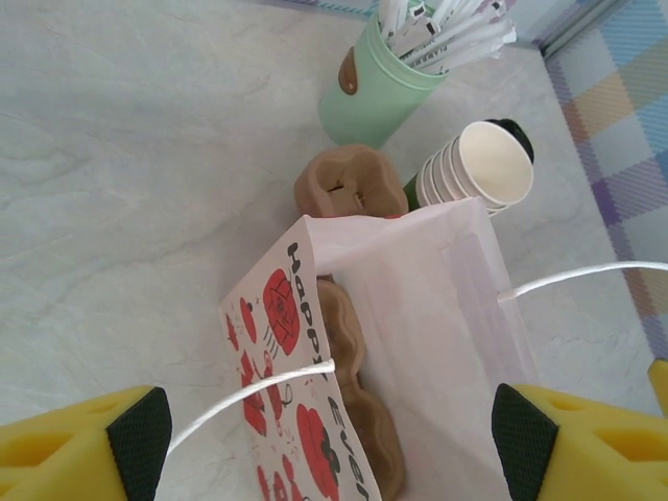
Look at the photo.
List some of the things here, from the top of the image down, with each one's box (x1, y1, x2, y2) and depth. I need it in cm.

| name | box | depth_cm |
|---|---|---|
| green cylindrical container | [318, 15, 446, 149] | 45.0 |
| white paper cup | [451, 122, 533, 208] | 41.2 |
| brown cardboard cup holder | [294, 144, 408, 217] | 45.9 |
| white paper gift bag | [220, 199, 538, 501] | 30.0 |
| brown cardboard cup holder | [317, 279, 406, 501] | 38.1 |

